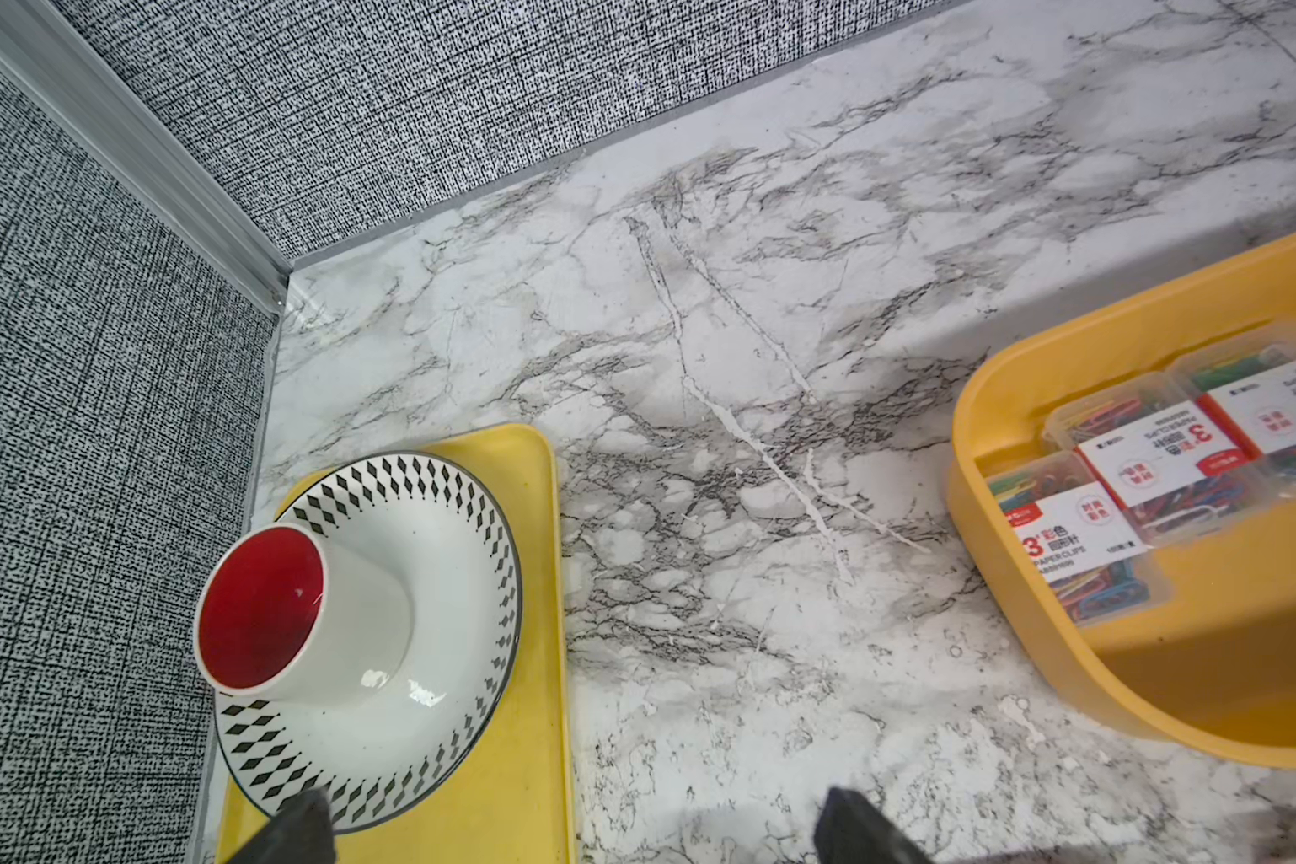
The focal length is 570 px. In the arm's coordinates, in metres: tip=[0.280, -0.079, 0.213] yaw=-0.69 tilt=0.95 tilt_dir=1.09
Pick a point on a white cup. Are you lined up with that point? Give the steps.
White cup: at (369, 630)
Where the gripper would land if lowered straight down: (685, 795)
Offset right in the image: about -0.154 m
Offset up in the image: about 0.073 m
Image right, in the arm's axes = (cos(yaw), sin(yaw)) = (cos(-0.69), sin(-0.69)) = (0.771, -0.637)
Image up, in the arm's axes = (-sin(yaw), cos(yaw)) = (0.637, 0.771)
Move = offset right * image right + offset up * image up = -0.154 * (0.771, -0.637) + 0.073 * (0.637, 0.771) = (-0.072, 0.154) m
Goal = tip + move = (0.280, -0.079) + (-0.072, 0.154) = (0.208, 0.075) m
Length of the move = sqrt((-0.072)^2 + 0.154^2) = 0.170 m
Lined up (within 0.02 m)? 0.170 >= 0.02, so no
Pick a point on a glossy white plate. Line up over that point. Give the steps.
Glossy white plate: at (457, 541)
Where the gripper would land if lowered straight down: (685, 795)
Offset right in the image: about -0.124 m
Offset up in the image: about 0.130 m
Image right, in the arm's axes = (cos(yaw), sin(yaw)) = (cos(-0.69), sin(-0.69)) = (0.771, -0.637)
Image up, in the arm's axes = (-sin(yaw), cos(yaw)) = (0.637, 0.771)
Move = offset right * image right + offset up * image up = -0.124 * (0.771, -0.637) + 0.130 * (0.637, 0.771) = (-0.013, 0.179) m
Goal = tip + move = (0.280, -0.079) + (-0.013, 0.179) = (0.267, 0.100) m
Length of the move = sqrt((-0.013)^2 + 0.179^2) = 0.179 m
Lined up before moving (within 0.02 m)? 0.179 >= 0.02, so no
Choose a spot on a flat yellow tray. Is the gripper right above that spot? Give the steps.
Flat yellow tray: at (483, 857)
Where the gripper would land if lowered straight down: (685, 795)
Offset right in the image: about -0.103 m
Offset up in the image: about -0.027 m
Image right, in the arm's axes = (cos(yaw), sin(yaw)) = (cos(-0.69), sin(-0.69)) = (0.771, -0.637)
Image up, in the arm's axes = (-sin(yaw), cos(yaw)) = (0.637, 0.771)
Move = offset right * image right + offset up * image up = -0.103 * (0.771, -0.637) + (-0.027) * (0.637, 0.771) = (-0.097, 0.045) m
Goal = tip + move = (0.280, -0.079) + (-0.097, 0.045) = (0.183, -0.034) m
Length of the move = sqrt((-0.097)^2 + 0.045^2) = 0.107 m
Lined up (within 0.02 m)? 0.107 >= 0.02, so no
